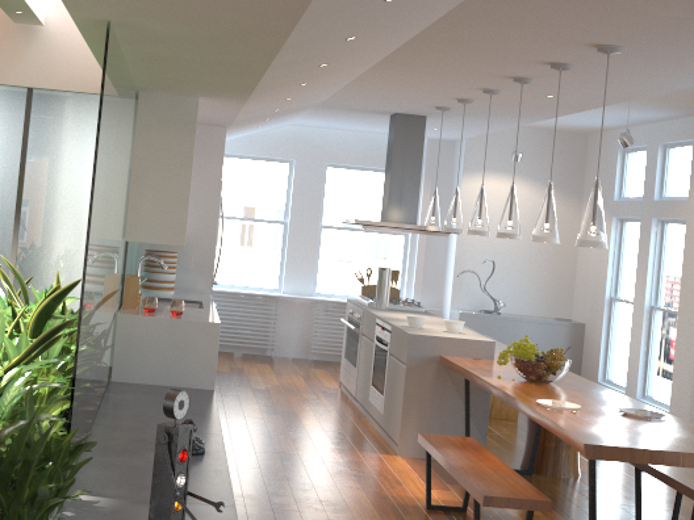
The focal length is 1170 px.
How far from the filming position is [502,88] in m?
7.82

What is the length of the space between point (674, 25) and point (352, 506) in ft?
10.1

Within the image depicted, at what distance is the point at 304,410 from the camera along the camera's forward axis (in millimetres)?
9464

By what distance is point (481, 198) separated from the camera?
7.94m

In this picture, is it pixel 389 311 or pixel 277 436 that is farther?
pixel 389 311

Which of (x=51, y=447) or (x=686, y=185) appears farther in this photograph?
(x=686, y=185)

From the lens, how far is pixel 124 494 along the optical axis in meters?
4.71

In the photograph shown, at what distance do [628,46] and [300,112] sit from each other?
510cm

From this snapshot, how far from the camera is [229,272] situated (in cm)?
1277

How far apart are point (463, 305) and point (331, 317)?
4.64 feet

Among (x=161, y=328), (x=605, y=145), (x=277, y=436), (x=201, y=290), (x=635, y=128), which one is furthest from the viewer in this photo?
(x=605, y=145)

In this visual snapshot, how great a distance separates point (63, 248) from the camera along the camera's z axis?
808 cm

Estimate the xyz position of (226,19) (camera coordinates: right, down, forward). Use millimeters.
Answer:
(-448, -902, 4297)

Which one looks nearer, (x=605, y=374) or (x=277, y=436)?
(x=277, y=436)

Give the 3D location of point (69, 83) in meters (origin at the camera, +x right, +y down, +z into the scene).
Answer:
(-1.94, -1.23, 7.94)

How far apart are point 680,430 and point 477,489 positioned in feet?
3.55

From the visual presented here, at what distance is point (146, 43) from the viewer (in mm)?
5167

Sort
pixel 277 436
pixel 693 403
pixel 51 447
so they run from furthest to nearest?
pixel 693 403 → pixel 277 436 → pixel 51 447

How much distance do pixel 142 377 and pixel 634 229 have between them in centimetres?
577

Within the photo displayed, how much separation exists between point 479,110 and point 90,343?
496cm

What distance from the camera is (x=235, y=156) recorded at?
1274 centimetres

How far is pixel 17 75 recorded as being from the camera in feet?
25.9

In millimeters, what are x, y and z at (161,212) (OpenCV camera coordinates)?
(-1209, -311, 7506)
